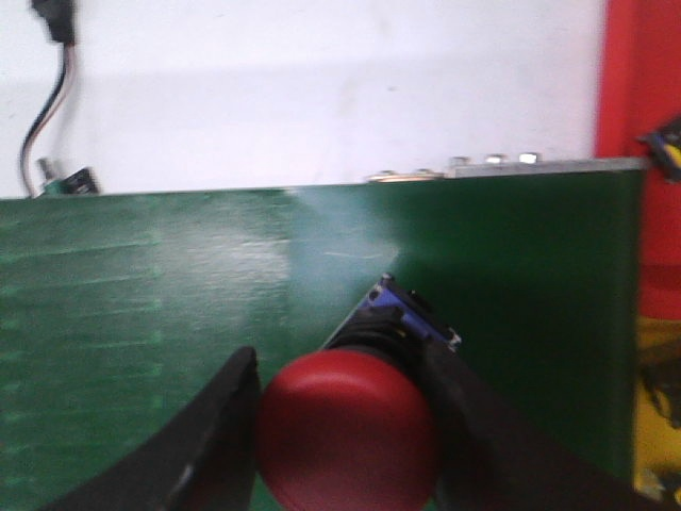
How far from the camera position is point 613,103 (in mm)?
240

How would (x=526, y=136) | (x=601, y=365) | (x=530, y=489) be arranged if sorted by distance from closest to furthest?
(x=530, y=489) < (x=601, y=365) < (x=526, y=136)

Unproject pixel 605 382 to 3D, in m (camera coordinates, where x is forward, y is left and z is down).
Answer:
(0.209, -0.106, 0.055)

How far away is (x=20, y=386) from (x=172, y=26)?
0.207 meters

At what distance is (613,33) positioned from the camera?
241mm

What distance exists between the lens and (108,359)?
0.790ft

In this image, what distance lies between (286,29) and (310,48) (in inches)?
0.68

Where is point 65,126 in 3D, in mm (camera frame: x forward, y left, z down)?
(315, 162, -70)

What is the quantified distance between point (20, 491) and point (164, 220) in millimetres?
148

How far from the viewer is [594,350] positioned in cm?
21.0

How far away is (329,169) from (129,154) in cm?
11.9

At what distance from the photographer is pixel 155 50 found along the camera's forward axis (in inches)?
12.04

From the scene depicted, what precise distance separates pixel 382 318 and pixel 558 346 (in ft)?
0.362

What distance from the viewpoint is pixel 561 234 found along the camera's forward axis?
21.0 centimetres

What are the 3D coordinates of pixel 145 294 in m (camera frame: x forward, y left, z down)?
(0.237, 0.087, 0.023)

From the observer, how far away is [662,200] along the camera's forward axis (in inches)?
10.38

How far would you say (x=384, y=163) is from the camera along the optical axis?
0.946 ft

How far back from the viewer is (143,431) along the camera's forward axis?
239 mm

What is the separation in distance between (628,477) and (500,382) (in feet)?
0.198

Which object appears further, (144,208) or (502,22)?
(502,22)

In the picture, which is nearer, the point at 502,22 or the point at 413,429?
the point at 413,429

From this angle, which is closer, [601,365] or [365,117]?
[601,365]

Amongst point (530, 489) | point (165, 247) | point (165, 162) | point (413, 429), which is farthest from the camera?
point (165, 162)
